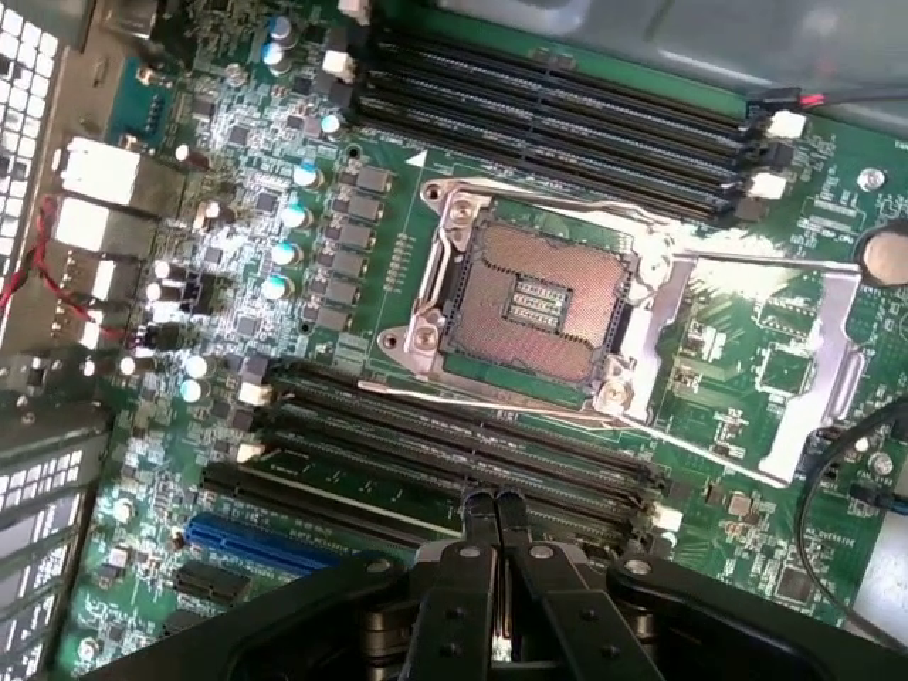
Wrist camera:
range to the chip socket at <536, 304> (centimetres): 20.2
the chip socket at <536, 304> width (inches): 2.3
